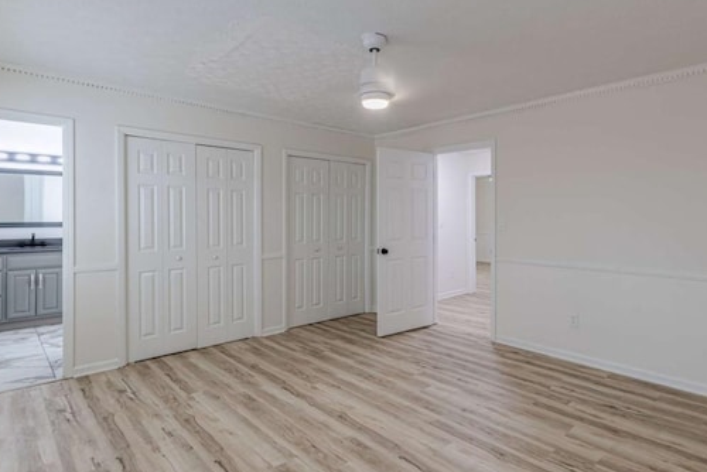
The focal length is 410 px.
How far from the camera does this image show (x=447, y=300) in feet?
21.2

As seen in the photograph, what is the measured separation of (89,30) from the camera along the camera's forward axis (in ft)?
8.52

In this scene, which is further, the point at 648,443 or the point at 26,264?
the point at 26,264

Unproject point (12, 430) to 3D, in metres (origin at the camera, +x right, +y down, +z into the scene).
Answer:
(-2.13, 1.21, 2.82)

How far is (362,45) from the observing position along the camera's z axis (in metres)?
2.65

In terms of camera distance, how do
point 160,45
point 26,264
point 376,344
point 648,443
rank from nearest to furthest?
point 648,443
point 160,45
point 376,344
point 26,264

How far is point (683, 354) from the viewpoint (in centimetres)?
303

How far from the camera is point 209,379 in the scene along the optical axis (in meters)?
3.55

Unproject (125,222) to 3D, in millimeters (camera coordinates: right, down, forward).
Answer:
(-2020, -129, 3846)

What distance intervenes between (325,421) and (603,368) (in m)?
2.46

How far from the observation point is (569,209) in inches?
145

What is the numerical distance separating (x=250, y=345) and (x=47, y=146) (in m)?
3.94

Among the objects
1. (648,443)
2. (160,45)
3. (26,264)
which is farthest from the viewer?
(26,264)

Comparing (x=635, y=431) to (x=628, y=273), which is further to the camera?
(x=628, y=273)

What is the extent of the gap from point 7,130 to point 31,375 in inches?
133

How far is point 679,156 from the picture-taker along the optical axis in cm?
298

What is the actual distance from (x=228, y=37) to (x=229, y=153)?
1.92 m

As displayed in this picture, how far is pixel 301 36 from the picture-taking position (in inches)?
100

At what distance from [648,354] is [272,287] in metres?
3.71

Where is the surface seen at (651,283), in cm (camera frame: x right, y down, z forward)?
(244, 39, 319)

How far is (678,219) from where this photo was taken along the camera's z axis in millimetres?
3018

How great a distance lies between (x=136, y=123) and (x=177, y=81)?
2.12ft

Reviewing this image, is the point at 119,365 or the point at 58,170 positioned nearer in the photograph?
the point at 119,365
